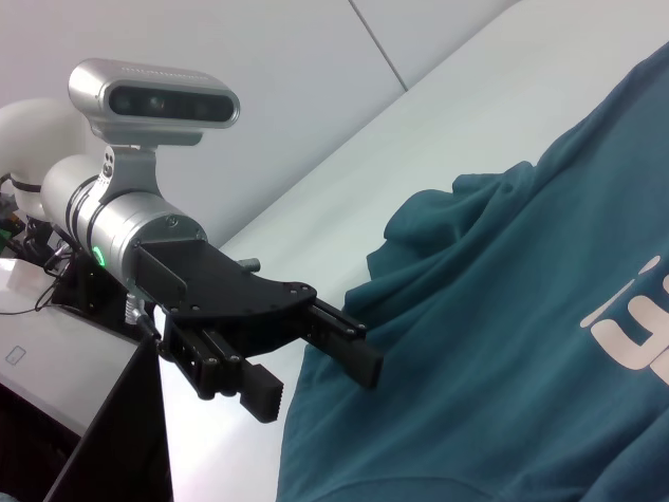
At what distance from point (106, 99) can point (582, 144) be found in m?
0.31

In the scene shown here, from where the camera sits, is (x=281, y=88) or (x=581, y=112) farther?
(x=281, y=88)

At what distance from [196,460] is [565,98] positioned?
41.0cm

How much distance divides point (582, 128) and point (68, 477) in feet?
1.86

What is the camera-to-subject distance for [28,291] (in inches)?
60.70

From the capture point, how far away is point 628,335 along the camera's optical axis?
12.12 inches

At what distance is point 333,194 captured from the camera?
0.69 metres

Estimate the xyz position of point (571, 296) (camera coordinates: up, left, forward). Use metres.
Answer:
(-0.025, -0.128, 0.348)

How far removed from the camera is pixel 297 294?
0.34 meters

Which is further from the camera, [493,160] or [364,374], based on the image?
[493,160]

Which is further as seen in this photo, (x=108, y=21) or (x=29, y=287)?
(x=29, y=287)

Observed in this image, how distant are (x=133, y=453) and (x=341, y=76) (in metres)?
0.49

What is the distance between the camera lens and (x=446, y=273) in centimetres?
42.5

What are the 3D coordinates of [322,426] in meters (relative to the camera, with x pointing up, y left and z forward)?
(-0.110, 0.007, 0.402)

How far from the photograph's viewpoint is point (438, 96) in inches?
28.73

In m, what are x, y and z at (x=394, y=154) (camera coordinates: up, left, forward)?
(0.102, -0.064, 0.676)

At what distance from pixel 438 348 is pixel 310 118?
0.48 meters

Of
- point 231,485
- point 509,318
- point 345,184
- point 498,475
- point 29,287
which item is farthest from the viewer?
point 29,287

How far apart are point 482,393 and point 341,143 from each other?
1.719 ft

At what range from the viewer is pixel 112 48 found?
28.49 inches

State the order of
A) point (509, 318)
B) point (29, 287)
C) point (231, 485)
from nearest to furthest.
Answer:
point (509, 318) → point (231, 485) → point (29, 287)

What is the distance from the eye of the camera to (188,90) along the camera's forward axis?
375 mm

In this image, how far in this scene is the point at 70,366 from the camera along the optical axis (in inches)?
62.45
